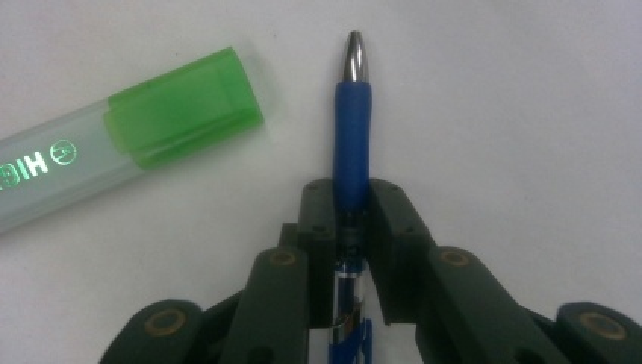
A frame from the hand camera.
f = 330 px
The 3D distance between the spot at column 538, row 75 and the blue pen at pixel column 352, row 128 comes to 7.5 centimeters.
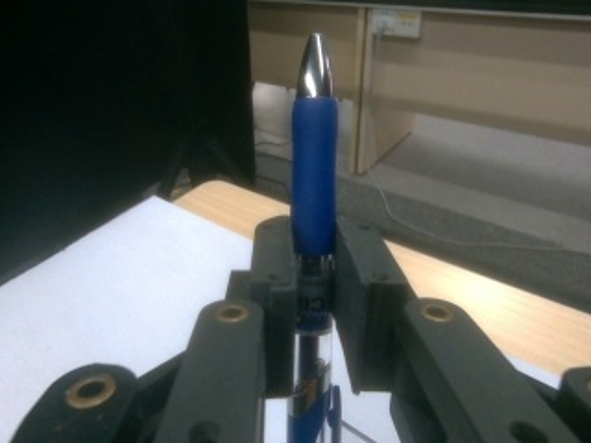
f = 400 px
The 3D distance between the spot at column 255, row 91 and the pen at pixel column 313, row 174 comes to 293.6 centimeters.
